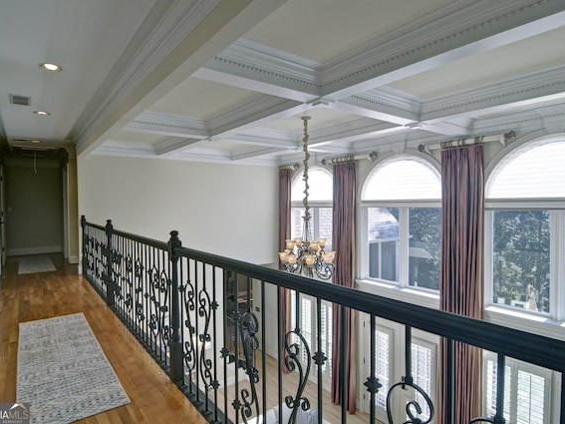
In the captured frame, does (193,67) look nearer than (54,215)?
Yes

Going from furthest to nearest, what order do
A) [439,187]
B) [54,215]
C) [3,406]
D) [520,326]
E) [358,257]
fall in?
[54,215]
[358,257]
[439,187]
[520,326]
[3,406]

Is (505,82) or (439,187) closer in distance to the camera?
(505,82)

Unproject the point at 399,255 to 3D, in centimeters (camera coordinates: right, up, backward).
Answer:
(203, -76, -600)

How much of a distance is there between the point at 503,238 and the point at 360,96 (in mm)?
2966

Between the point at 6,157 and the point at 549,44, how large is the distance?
33.2ft

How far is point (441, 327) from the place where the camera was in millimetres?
858

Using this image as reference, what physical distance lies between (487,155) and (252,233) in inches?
206

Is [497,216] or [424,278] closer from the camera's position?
[497,216]

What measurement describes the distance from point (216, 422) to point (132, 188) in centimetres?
561

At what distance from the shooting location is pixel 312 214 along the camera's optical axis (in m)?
7.91

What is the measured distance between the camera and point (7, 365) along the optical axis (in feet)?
8.59

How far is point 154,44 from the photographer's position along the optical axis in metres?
2.41

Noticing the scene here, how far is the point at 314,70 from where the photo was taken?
3002 millimetres

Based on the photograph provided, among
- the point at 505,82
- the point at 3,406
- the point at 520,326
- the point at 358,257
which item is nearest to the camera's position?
the point at 3,406

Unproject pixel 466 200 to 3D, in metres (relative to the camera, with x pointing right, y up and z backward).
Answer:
(2.55, 0.17, -4.75)

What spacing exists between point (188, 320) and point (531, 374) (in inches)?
168

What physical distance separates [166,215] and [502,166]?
5870 mm

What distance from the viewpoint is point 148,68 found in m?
2.62

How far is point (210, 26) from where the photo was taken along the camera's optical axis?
1.85 metres

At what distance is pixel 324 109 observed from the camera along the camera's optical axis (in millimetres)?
4305

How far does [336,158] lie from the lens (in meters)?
6.72

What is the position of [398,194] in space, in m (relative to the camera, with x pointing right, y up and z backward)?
(1.98, 0.31, -5.90)
